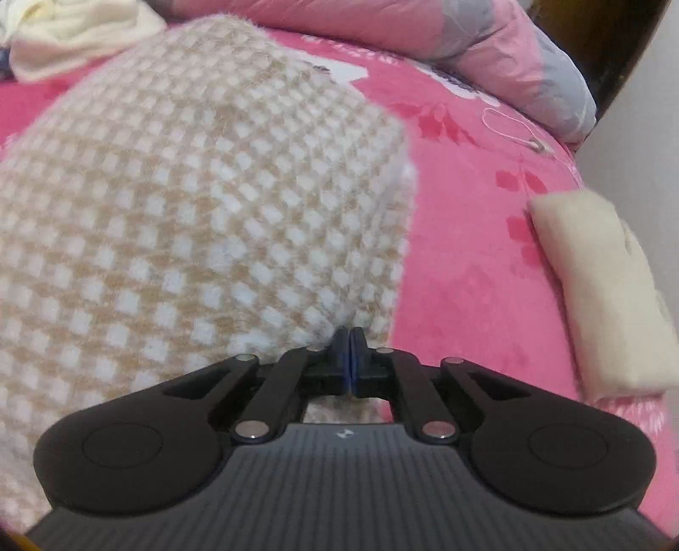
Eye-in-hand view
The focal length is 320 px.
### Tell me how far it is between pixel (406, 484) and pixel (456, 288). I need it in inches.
8.6

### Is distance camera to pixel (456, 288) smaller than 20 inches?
yes

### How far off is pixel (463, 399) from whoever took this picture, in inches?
2.9

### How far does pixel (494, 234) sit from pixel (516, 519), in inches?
12.4

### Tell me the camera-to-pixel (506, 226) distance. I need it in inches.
12.9

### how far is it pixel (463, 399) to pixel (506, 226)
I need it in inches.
12.0

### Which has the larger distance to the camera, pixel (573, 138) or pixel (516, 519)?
pixel (573, 138)

